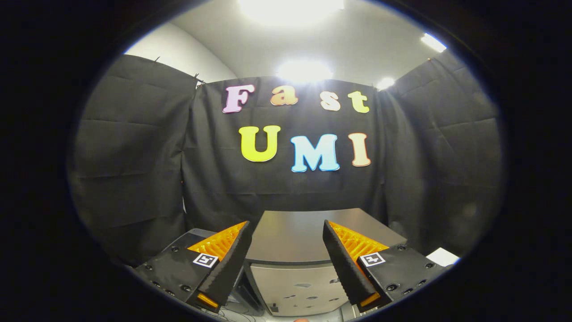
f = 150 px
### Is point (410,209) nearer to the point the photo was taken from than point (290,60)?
Yes.

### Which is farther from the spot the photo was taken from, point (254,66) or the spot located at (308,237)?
Point (254,66).

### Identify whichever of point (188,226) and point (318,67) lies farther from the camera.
Point (318,67).

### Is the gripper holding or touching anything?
No, the gripper's jaws are open with nothing held between them.

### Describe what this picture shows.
A fisheye view shows an open two-fingered gripper in front of a flat-topped grey surface, with colourful letters spelling "Fast UMI" on dark curtains behind it and bright lights overhead.

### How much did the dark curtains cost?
The photo can't show that.

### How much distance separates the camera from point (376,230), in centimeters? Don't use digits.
Twenty-nine centimetres.

